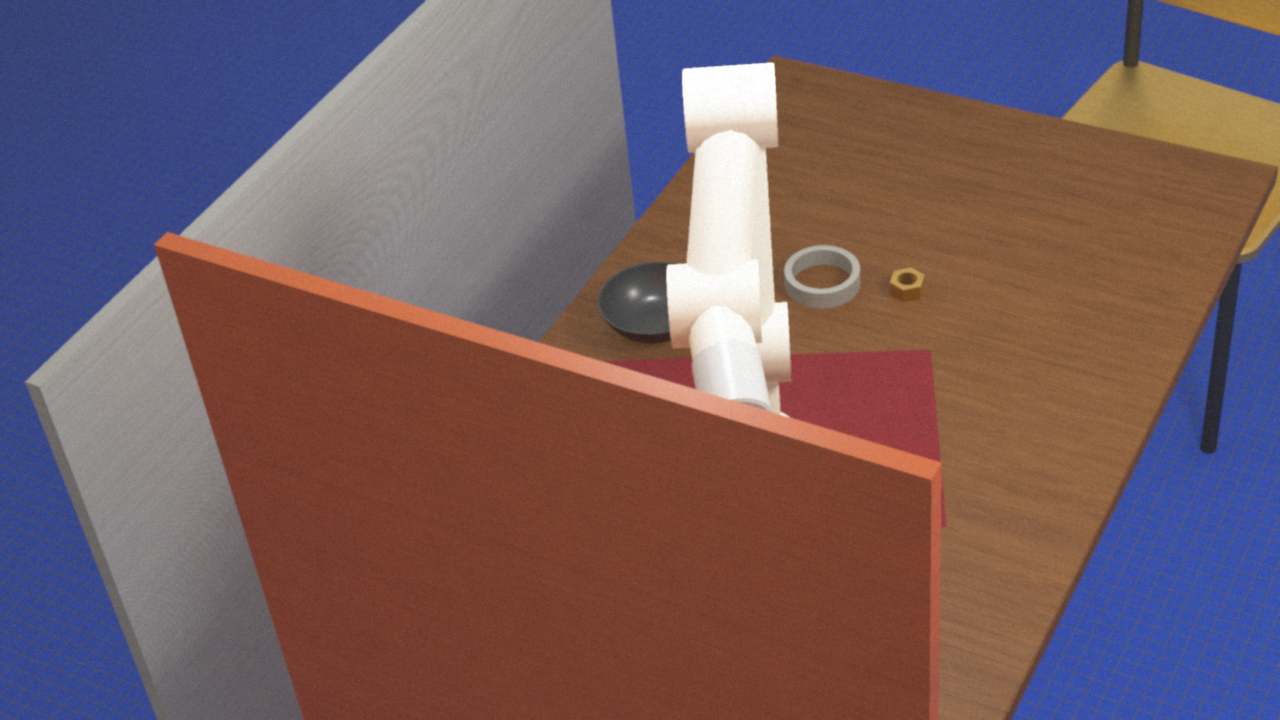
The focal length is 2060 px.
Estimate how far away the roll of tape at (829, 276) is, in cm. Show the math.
Physical size ≈ 9.7 cm
Endpoints: (785, 276), (859, 276)
Size in the image = 859 − 785 = 74 px
Distance = focal length × physical size / size in the image = 2060 × 9.7 / 74 = 270.0 cm
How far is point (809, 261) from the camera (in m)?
2.611
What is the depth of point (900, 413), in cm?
240.3
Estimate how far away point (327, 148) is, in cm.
252.4
